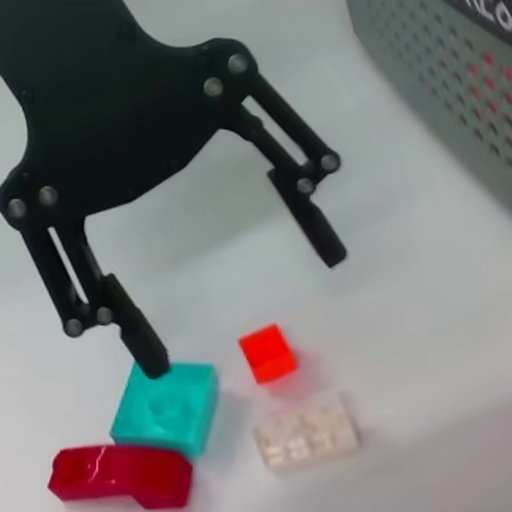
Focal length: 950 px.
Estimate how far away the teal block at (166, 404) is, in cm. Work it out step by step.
Actual size ≈ 3.2 cm
Endpoints: (124, 396), (212, 414)
Apparent size = √((212 − 124)² + (414 − 396)²) = 90 px
Depth = focal length × actual size ÷ apparent size = 950 × 3.2 ÷ 90 = 33.8 cm
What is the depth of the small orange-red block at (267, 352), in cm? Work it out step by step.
Actual size ≈ 1.7 cm
Endpoints: (258, 331), (279, 377)
Apparent size = √((279 − 258)² + (377 − 331)²) = 51 px
Depth = focal length × actual size ÷ apparent size = 950 × 1.7 ÷ 51 = 31.7 cm
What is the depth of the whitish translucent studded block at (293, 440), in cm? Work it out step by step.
Actual size ≈ 3.1 cm
Endpoints: (260, 453), (349, 419)
Apparent size = √((349 − 260)² + (453 − 419)²) = 95 px
Depth = focal length × actual size ÷ apparent size = 950 × 3.1 ÷ 95 = 31.0 cm
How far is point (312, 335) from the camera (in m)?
0.349
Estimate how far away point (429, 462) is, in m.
0.300
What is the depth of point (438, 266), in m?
0.354
